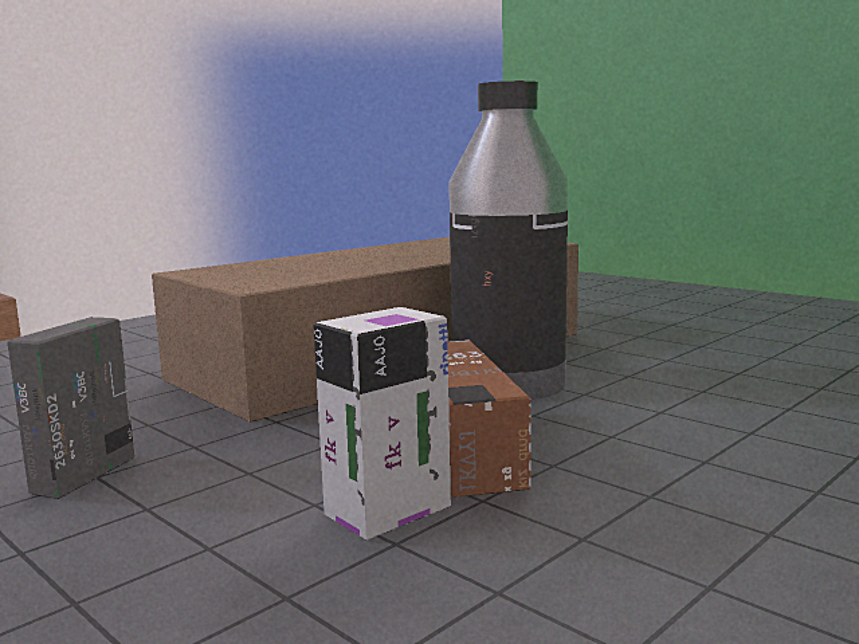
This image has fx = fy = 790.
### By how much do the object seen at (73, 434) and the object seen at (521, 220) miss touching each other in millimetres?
164 millimetres

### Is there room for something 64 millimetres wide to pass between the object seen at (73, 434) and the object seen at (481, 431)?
yes

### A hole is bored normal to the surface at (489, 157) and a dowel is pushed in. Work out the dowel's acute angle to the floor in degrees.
29°

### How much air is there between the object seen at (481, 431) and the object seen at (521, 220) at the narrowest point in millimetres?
23 millimetres

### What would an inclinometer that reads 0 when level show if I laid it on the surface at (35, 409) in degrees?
90°

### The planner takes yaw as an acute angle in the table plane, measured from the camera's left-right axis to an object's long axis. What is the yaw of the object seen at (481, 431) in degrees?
79°

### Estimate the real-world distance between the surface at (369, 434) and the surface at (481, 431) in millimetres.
51 millimetres

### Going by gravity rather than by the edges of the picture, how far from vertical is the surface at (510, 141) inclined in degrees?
29°

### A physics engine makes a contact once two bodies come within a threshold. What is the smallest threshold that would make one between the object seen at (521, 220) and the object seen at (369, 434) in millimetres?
110 millimetres

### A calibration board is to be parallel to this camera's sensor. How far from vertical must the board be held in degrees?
12°

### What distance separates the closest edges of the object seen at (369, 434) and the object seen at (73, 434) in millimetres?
103 millimetres

